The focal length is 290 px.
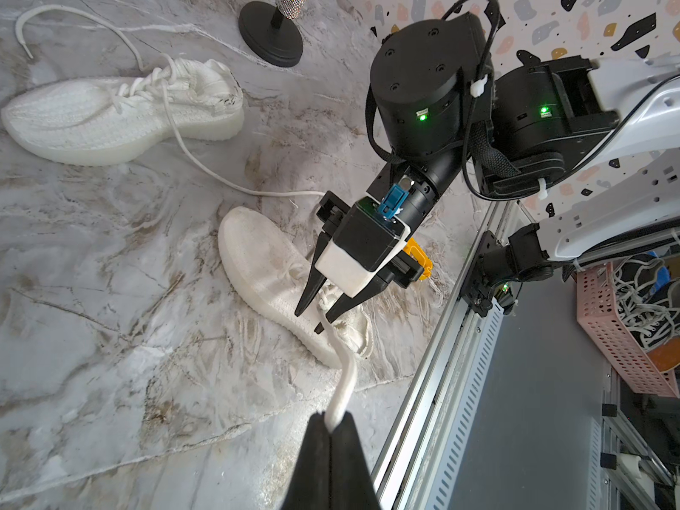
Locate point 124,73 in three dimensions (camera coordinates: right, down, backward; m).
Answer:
(-0.271, -0.214, -0.358)

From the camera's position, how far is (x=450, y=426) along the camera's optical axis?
447 millimetres

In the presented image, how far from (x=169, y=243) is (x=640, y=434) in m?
1.17

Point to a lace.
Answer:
(348, 371)

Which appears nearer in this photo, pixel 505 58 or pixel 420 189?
pixel 420 189

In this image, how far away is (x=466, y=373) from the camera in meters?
0.50

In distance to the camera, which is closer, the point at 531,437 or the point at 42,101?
the point at 42,101

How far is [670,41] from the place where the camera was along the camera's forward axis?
1.752 ft

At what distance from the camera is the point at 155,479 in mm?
254

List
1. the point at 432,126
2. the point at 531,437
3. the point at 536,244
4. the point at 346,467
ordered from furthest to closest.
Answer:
the point at 531,437, the point at 536,244, the point at 432,126, the point at 346,467

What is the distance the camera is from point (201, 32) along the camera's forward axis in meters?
0.44

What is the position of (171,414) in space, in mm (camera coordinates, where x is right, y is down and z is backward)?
(-169, 149, -275)

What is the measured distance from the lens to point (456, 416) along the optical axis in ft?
1.51

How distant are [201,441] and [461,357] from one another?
0.42 meters

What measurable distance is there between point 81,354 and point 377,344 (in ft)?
1.13

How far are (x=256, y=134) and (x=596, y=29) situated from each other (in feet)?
2.18

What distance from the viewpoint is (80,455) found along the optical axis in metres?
0.23

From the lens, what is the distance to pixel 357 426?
371 millimetres
